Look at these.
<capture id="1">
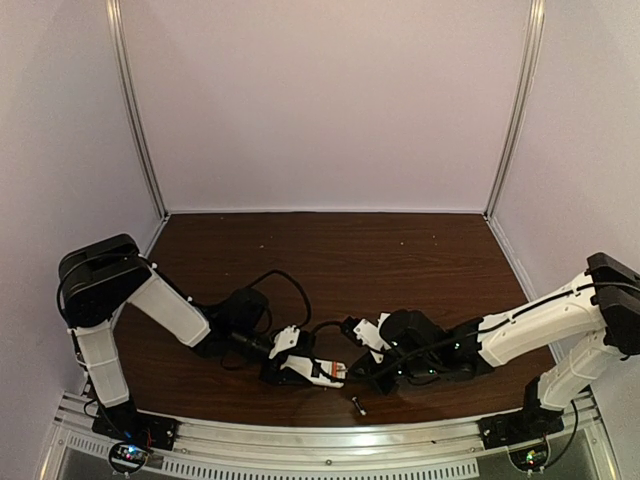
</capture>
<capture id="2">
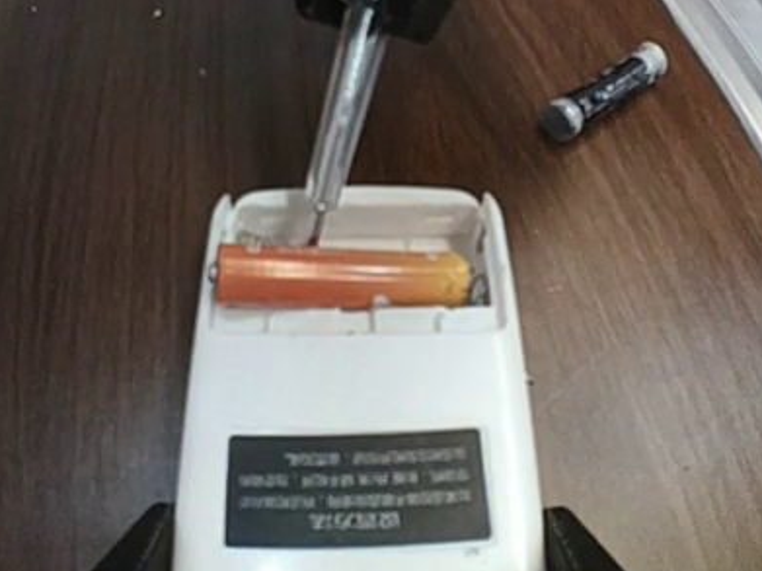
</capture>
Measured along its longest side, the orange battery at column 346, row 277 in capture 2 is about 4.3 cm.
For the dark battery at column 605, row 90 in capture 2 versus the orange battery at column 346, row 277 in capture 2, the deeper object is the dark battery.
